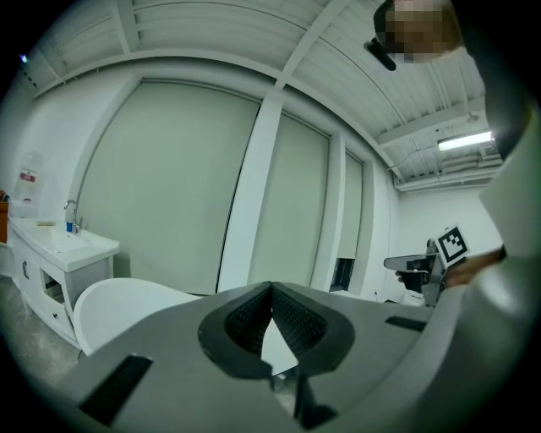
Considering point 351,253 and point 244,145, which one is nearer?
point 244,145

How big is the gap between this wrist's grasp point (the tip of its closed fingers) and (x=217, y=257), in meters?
1.145

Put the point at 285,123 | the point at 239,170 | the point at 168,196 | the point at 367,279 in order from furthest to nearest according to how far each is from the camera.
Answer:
1. the point at 367,279
2. the point at 285,123
3. the point at 239,170
4. the point at 168,196

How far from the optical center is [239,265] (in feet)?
3.303

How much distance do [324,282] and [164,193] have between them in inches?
73.49

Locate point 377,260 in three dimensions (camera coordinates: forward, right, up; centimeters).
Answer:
(186.3, 191.5, -77.3)

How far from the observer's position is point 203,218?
1.057 metres

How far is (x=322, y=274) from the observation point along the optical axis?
54.64 inches

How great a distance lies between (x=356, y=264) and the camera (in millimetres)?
1881

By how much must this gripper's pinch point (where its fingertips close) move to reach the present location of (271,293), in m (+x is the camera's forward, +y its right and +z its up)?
(-0.010, -0.007, -0.012)

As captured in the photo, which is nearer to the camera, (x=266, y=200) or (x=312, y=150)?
(x=266, y=200)

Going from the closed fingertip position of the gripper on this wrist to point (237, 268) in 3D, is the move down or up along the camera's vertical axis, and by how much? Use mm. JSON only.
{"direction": "down", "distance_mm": 370}

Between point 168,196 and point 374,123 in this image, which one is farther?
point 374,123

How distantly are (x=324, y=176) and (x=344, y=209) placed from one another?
0.636m

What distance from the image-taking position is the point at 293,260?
138.6 centimetres

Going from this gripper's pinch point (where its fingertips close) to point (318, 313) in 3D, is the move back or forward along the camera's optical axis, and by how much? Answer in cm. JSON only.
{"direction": "back", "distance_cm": 4.9}

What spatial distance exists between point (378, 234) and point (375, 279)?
2.820 ft

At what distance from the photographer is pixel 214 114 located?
42.57 inches

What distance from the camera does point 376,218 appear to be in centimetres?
184.5

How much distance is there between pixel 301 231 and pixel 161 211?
1414mm

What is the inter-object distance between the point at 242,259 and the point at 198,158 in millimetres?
994

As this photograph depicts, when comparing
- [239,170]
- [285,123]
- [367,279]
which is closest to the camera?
[239,170]

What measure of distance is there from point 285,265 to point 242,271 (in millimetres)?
521

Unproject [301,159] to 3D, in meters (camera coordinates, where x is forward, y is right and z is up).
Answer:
(1.482, 0.372, 0.715)

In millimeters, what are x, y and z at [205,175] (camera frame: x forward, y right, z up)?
(1068, -596, 382)

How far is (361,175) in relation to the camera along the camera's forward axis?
2076mm

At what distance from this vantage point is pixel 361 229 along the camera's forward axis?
1944mm
